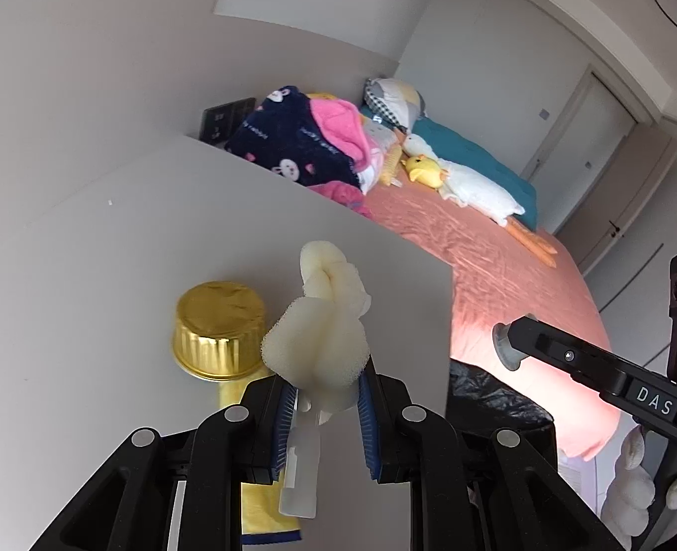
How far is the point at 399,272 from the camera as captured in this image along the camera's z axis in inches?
15.11

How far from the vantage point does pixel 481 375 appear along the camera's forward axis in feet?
1.467

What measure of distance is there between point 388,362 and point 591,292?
2814mm

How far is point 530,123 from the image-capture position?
221.3 cm

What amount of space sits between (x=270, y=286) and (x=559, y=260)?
1984 millimetres

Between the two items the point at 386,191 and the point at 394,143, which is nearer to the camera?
the point at 386,191

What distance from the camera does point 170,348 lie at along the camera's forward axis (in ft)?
0.684

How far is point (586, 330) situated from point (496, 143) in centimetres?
201.8

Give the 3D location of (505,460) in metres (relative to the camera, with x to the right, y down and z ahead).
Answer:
(0.040, 0.043, 0.055)

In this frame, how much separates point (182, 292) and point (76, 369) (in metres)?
0.119

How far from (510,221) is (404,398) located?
71.75 inches

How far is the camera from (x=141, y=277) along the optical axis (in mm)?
238

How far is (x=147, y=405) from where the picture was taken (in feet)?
0.563

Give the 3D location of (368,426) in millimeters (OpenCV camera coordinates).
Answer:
(9, 43, 79)

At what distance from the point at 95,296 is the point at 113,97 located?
0.804 feet

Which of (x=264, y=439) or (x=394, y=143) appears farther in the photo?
(x=394, y=143)

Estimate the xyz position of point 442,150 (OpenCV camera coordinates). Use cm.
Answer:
(60.7, -72.7, 160.9)

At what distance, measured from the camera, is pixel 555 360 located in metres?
0.124

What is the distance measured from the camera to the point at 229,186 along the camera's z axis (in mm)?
376

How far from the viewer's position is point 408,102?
1.625 m

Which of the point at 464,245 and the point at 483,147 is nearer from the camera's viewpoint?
the point at 464,245

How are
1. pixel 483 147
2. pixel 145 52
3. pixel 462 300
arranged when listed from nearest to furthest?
pixel 145 52 → pixel 462 300 → pixel 483 147

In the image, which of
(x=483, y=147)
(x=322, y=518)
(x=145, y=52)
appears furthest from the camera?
(x=483, y=147)
